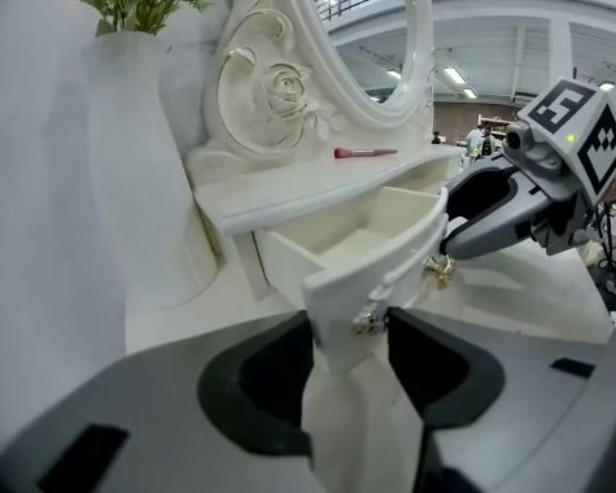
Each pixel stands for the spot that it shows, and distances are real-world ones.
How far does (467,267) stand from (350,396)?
17.8cm

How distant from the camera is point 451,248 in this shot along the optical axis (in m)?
0.133

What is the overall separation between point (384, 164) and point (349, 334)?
0.698 feet

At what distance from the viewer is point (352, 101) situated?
0.259 metres

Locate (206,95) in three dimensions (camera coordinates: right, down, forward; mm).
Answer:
(-121, -161, 175)

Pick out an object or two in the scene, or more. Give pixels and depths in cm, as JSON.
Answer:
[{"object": "knobs", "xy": [370, 323], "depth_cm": 9.3}]

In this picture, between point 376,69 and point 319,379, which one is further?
point 376,69

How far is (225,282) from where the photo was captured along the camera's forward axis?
206mm

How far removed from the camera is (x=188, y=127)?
192 millimetres

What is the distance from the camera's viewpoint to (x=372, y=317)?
9.2 cm

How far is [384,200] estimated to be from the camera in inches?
6.67

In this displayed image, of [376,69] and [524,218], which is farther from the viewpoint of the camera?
[376,69]

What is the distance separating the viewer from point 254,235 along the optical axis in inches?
5.94

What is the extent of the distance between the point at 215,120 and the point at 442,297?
0.291 meters

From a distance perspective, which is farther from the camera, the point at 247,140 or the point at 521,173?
the point at 247,140

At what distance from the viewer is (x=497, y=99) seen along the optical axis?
266.6 centimetres

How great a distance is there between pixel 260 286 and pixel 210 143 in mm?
164

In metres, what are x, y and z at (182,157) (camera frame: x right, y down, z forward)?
(-0.145, -0.093, 0.194)
